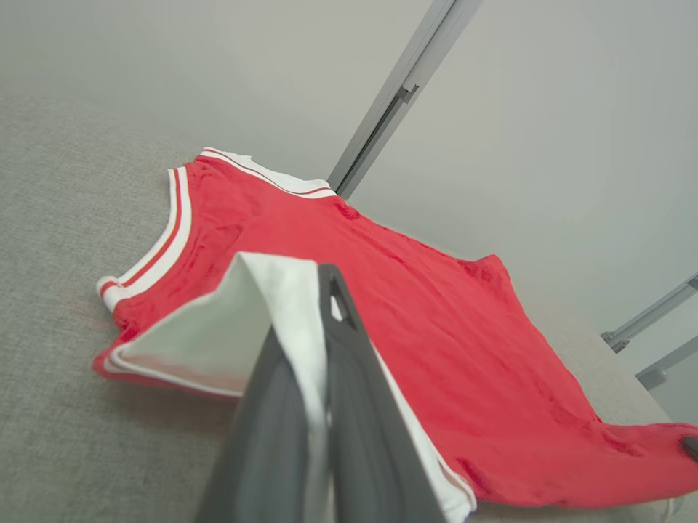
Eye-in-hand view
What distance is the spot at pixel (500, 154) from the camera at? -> 29.1 in.
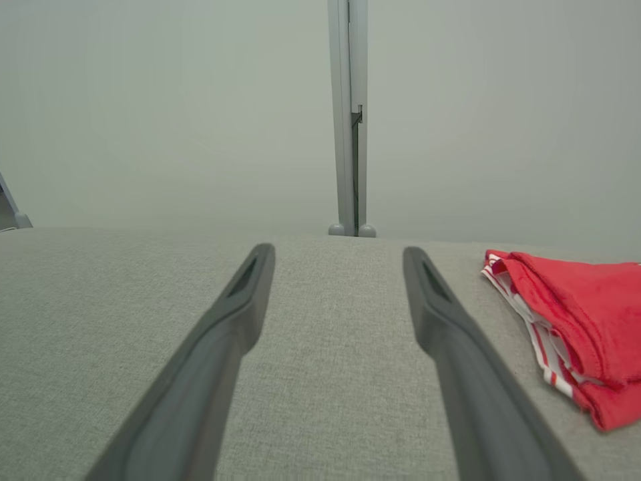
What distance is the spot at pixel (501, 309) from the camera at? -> 11.4 in.
